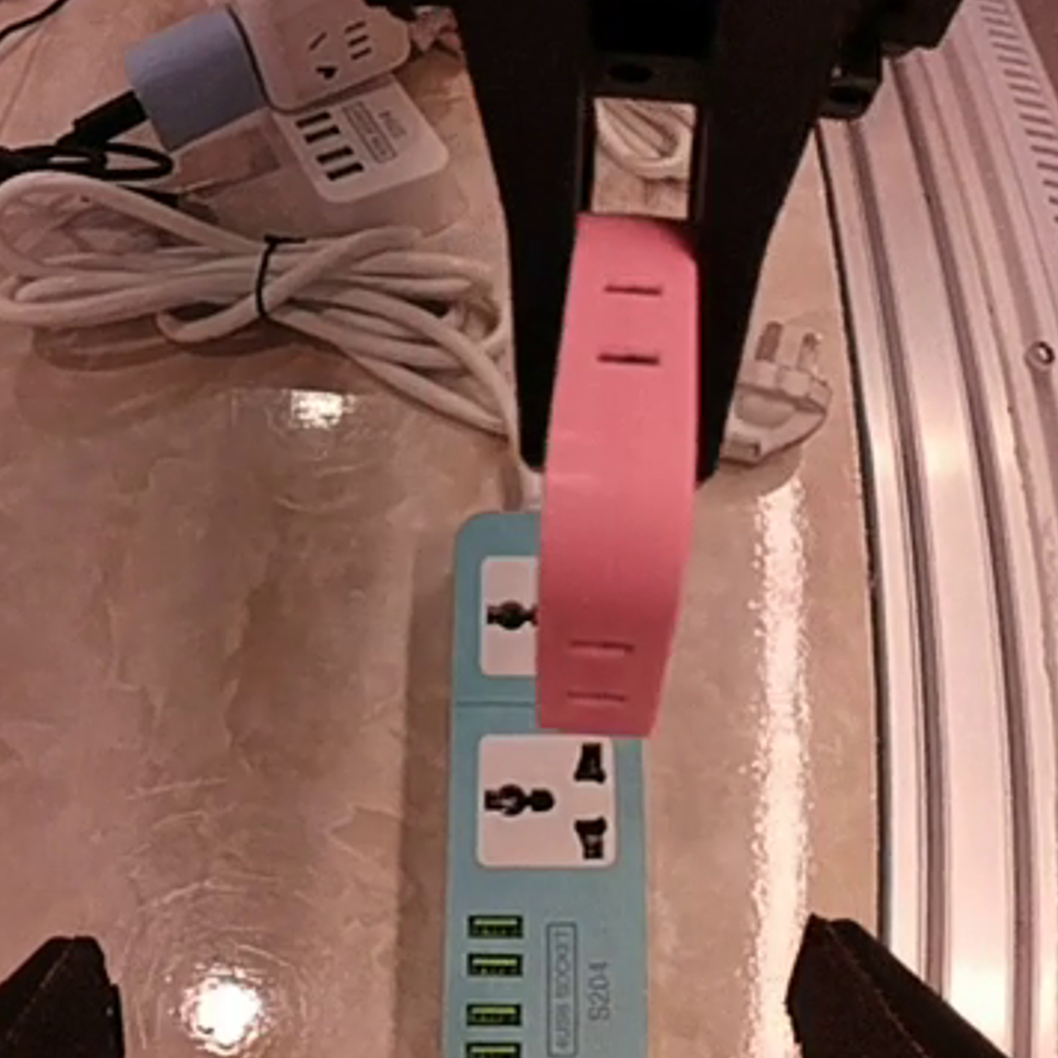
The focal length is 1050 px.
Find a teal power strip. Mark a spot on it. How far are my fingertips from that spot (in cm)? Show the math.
Where the fingertips would meet: at (450, 988), depth ≈ 9.4 cm
Teal power strip: at (542, 1032), depth ≈ 22.1 cm
Ahead = object depth - fingertip depth = 22.1 - 9.4 = 12.7 cm
Right of the fingertips ≈ 2.3 cm
Down from the fingertips ≈ 8.1 cm
Distance = sqrt(ahead^2 + right^2 + down^2) = sqrt(12.7^2 + 2.3^2 + 8.1^2) = 15.2 cm
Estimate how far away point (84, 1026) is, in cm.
8.6
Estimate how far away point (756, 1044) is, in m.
0.242
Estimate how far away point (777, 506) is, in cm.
32.1
